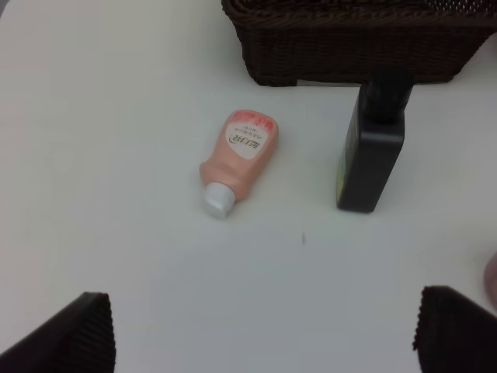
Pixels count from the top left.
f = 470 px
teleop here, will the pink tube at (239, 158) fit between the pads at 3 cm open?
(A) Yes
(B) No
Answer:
(B)
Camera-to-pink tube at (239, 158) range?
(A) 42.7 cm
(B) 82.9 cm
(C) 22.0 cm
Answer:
(A)
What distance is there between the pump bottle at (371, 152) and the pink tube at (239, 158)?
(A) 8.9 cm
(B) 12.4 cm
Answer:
(B)
